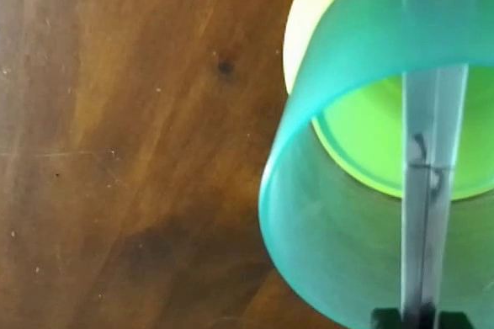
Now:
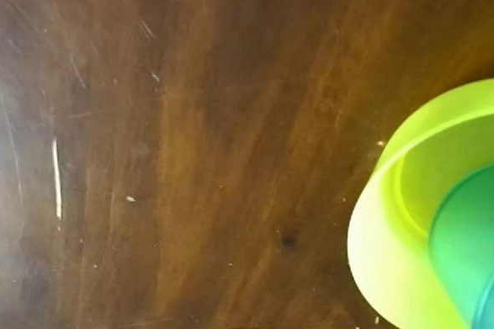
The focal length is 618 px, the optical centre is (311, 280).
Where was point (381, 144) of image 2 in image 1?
out of view
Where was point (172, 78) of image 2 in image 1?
out of view
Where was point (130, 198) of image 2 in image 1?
out of view
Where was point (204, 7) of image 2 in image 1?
out of view
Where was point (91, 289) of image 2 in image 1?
out of view
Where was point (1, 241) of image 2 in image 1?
out of view
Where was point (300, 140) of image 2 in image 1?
out of view
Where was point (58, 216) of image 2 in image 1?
out of view
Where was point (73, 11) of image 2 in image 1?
out of view
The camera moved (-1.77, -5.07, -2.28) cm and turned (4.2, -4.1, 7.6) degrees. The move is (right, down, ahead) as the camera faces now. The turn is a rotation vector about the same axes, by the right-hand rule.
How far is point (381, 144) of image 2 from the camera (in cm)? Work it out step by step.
In image 1: out of view, so can't triangulate
Depth by eye ~ 26.6 cm
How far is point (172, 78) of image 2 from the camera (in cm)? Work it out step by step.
In image 1: out of view, so can't triangulate
Depth by eye ~ 25.3 cm
